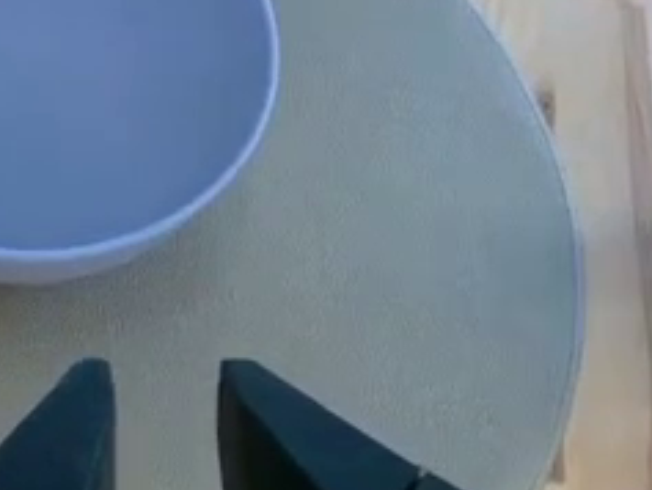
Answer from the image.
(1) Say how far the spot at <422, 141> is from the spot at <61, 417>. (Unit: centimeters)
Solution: 29.9
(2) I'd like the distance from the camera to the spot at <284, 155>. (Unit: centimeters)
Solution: 34.7
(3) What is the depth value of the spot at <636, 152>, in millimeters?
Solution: 405
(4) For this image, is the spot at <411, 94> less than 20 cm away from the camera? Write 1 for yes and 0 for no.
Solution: 0
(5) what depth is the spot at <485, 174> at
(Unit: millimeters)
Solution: 374
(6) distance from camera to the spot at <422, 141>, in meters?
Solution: 0.370
